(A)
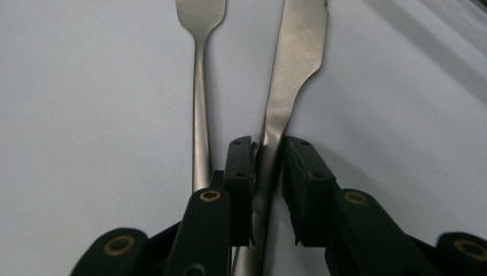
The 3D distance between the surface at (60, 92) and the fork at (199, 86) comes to 6.6 centimeters.
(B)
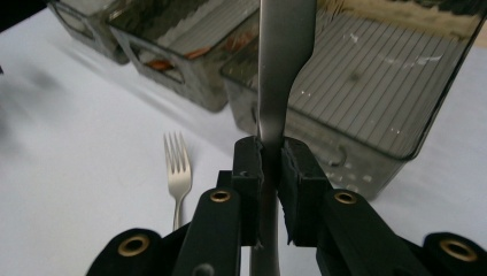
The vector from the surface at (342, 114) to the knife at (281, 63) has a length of 18.9 centimeters.
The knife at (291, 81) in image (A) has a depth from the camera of 9.5 centimeters.
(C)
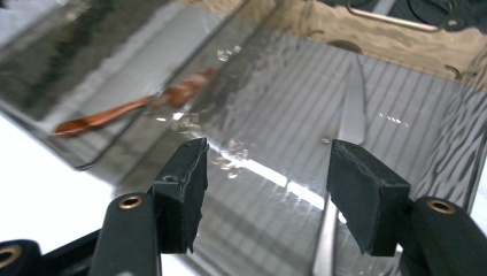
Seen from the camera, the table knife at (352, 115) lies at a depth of 22.1 centimeters.
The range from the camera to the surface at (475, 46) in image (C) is 20.4 centimeters.
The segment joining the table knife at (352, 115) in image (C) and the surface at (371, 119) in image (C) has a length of 1.6 centimeters.
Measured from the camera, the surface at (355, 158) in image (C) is 8.4 centimeters away.
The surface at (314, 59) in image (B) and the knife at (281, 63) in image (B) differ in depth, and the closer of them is the knife at (281, 63) in image (B).
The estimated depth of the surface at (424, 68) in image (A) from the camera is 10.6 centimeters.
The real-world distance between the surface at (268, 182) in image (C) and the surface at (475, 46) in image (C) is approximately 20.3 centimeters.
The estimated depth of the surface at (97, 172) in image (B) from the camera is 26.4 centimeters.
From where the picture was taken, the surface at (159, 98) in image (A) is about 11.3 centimeters away.
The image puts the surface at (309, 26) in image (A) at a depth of 9.6 centimeters.
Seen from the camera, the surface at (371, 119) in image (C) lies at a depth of 21.7 centimeters.
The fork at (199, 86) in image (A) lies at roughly 11.1 centimeters from the camera.
